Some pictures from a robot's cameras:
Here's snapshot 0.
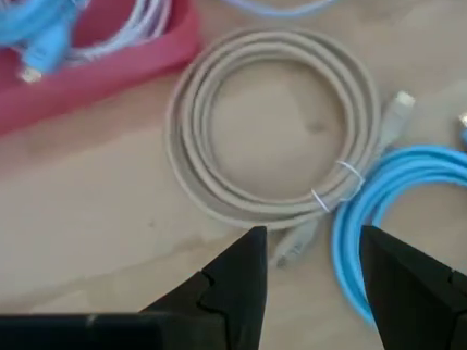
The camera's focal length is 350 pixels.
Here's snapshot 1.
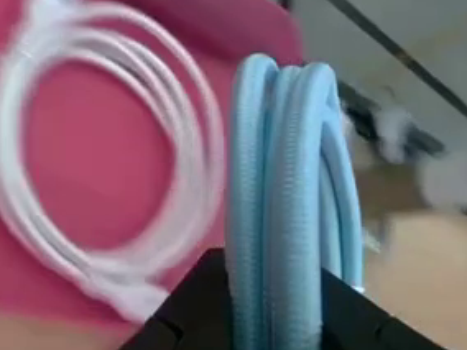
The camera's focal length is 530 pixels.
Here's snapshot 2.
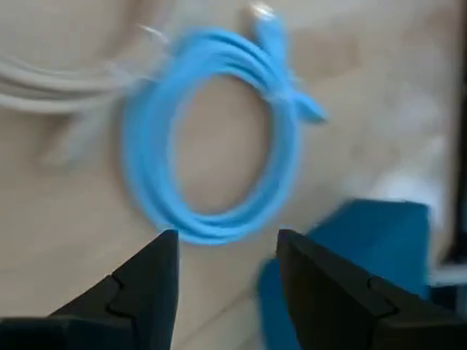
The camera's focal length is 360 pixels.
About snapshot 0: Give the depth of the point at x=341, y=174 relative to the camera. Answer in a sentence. I'd estimate 10 inches.
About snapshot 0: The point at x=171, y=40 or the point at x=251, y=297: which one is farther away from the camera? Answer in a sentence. The point at x=171, y=40 is deeper.
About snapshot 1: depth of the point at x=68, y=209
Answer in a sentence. The point at x=68, y=209 sits about 11 inches away.
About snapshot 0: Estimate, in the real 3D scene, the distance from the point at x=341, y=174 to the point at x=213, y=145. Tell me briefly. 4 inches
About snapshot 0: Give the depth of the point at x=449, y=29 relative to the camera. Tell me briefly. Roughly 10 inches from the viewpoint.
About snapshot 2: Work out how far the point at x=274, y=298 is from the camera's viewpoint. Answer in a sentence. The depth is 12 inches.
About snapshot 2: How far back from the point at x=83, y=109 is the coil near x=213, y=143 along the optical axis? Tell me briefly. Roughly 3 inches.
